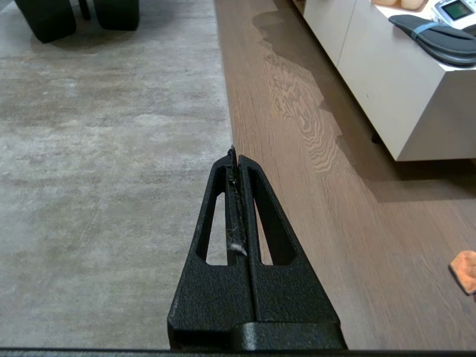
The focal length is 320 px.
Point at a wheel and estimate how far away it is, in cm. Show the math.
Pixel: (114, 18)
Opposite edges: (96, 15), (139, 15)
Apparent size = 139 − 96 = 43 px
Actual size ≈ 24.5 cm
Distance = focal length × actual size / apparent size = 320 × 24.5 / 43 = 182.3 cm
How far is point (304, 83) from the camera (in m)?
1.475
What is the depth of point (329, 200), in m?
1.002
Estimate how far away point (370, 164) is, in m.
1.104
